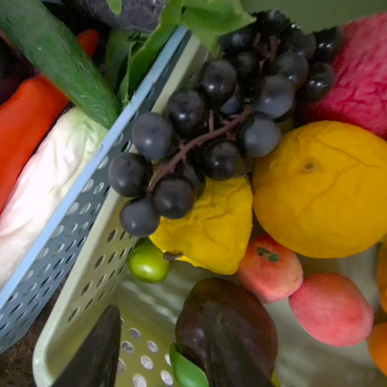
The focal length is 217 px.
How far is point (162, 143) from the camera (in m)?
0.087
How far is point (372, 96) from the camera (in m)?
0.110
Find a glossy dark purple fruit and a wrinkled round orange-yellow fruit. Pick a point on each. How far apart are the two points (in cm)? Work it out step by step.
Glossy dark purple fruit: pixel (254, 323), depth ≈ 11.9 cm
Wrinkled round orange-yellow fruit: pixel (328, 187), depth ≈ 10.0 cm
Gap across the image ≈ 7.4 cm
Depth gap = 11.9 - 10.0 = 1.9 cm
Distance = √(gap across the image² + depth gap²) = √(7.4² + 1.9²) = 7.6 cm
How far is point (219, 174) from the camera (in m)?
0.097
